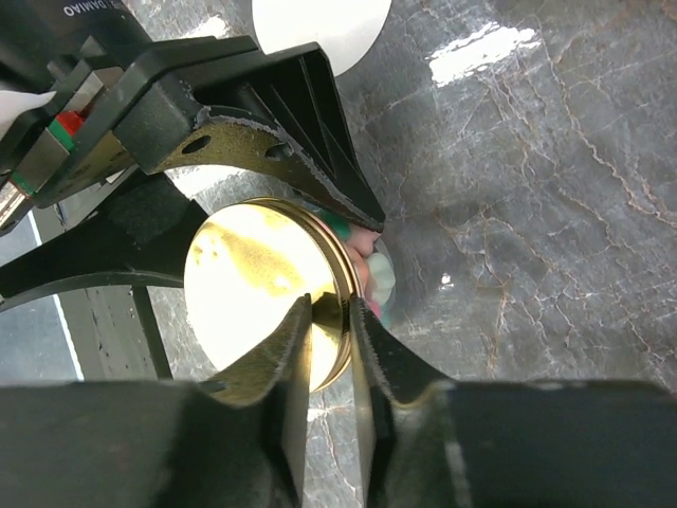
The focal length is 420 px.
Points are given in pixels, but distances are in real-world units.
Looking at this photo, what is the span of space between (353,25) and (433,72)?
46 millimetres

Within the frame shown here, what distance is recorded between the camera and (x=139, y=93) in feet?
0.277

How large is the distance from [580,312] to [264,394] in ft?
0.478

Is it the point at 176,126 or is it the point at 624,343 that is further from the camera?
the point at 624,343

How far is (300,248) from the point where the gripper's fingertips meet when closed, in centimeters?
2.6

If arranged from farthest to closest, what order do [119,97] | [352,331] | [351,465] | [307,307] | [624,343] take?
[351,465] → [624,343] → [307,307] → [352,331] → [119,97]

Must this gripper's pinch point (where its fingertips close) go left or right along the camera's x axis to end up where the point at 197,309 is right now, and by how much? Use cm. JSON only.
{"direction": "left", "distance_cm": 5.9}

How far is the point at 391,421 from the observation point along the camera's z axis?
44 mm

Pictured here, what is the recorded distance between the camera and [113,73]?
9.6 cm

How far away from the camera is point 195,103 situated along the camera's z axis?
8.6 centimetres

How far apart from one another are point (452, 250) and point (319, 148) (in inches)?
2.99

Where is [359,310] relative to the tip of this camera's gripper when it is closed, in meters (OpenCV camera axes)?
(0.009, -0.003, -0.018)

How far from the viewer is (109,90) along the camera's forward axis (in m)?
0.086

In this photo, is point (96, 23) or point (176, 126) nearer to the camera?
point (176, 126)

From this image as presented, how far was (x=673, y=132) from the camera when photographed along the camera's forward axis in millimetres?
140

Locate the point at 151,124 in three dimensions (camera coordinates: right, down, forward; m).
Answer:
(-0.040, -0.028, 0.088)

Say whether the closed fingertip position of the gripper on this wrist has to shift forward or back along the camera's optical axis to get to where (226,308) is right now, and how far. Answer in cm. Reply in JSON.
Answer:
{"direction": "forward", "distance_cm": 2.3}

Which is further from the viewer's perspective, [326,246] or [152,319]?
[152,319]

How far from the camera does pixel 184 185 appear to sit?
271mm

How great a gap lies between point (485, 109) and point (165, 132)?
0.429 feet

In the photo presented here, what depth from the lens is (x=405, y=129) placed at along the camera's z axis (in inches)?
7.38

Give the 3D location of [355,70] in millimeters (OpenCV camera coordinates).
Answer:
(9, -87, 194)

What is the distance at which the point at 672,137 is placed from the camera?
5.51 inches

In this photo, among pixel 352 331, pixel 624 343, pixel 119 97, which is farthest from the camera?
pixel 624 343

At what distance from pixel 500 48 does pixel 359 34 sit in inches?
2.54

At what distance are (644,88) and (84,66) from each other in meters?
0.171

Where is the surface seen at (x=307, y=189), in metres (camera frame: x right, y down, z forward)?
(-0.011, -0.023, 0.149)
